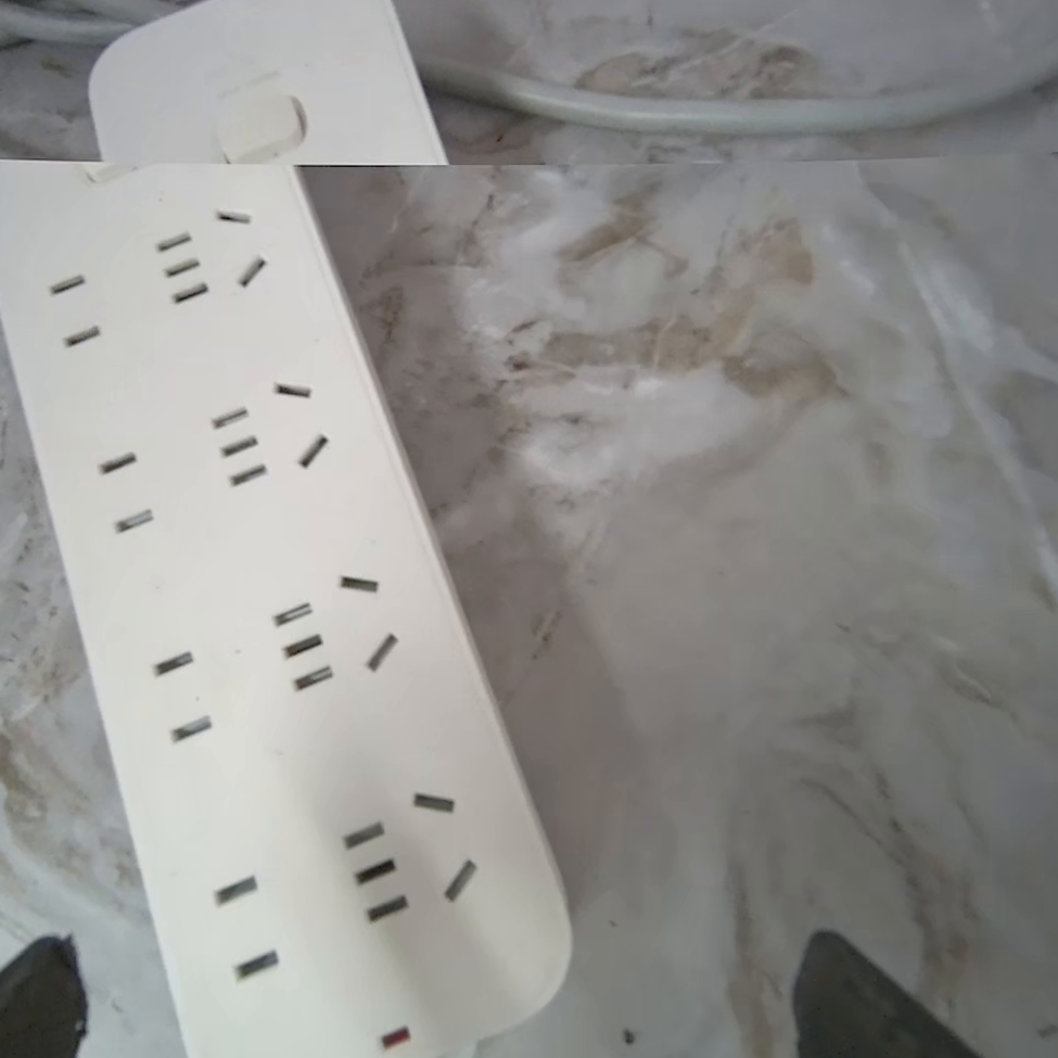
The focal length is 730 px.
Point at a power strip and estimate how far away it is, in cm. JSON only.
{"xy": [341, 846], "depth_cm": 12.3}
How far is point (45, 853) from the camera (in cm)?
16.5
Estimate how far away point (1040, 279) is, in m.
0.166
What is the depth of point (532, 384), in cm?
17.6
